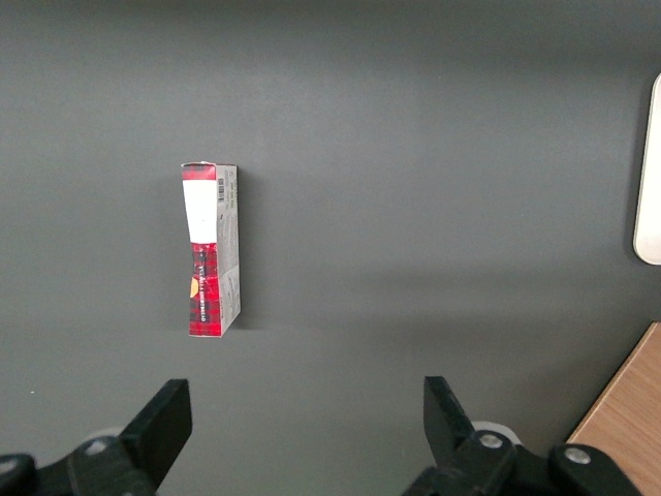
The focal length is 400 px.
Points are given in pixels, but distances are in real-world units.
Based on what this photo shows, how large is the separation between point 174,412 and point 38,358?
1.931 feet

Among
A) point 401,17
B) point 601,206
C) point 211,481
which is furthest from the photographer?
point 211,481

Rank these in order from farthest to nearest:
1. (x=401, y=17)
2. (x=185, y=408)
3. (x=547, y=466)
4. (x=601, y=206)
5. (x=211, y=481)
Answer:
1. (x=211, y=481)
2. (x=601, y=206)
3. (x=401, y=17)
4. (x=185, y=408)
5. (x=547, y=466)

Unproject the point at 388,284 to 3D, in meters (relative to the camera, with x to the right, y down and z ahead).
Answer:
(0.076, 0.043, 0.549)

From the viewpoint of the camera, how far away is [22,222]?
0.53 m

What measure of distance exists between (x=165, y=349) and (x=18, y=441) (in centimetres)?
29.7

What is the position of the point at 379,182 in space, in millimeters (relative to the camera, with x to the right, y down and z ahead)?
(60, -92, 520)

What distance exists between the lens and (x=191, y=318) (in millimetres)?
493

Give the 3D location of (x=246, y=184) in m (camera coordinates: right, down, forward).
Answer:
(-0.113, -0.089, 0.519)

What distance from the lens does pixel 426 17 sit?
0.48m

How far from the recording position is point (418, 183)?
0.52 m

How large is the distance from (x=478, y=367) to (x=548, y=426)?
14.8cm

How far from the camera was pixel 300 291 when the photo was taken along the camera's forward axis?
1.807ft

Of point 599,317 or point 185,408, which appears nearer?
point 185,408

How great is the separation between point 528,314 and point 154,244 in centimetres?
52.2

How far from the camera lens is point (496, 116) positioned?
50.2cm

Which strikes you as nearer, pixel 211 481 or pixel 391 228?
pixel 391 228

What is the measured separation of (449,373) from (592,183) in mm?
328

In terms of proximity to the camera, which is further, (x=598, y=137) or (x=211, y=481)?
(x=211, y=481)

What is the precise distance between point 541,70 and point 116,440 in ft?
1.87

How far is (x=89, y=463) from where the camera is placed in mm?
90

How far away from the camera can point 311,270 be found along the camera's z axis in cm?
54.5

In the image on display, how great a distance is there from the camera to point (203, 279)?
46.7cm
